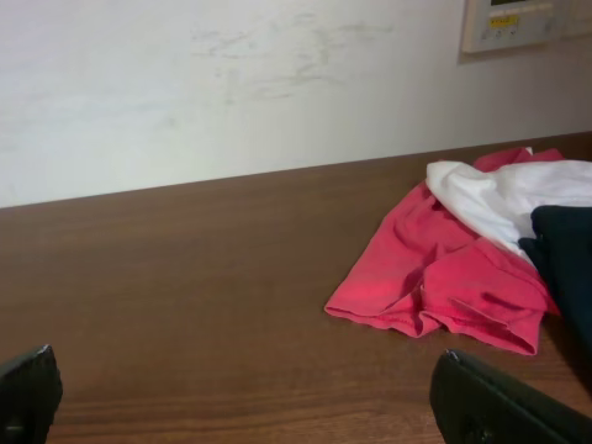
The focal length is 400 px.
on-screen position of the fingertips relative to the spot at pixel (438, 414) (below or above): above
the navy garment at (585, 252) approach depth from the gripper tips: 0.228 metres
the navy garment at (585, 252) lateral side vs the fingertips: right
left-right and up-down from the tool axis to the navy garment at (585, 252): 0.289 metres right; 0.094 metres down
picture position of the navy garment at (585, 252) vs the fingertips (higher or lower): higher
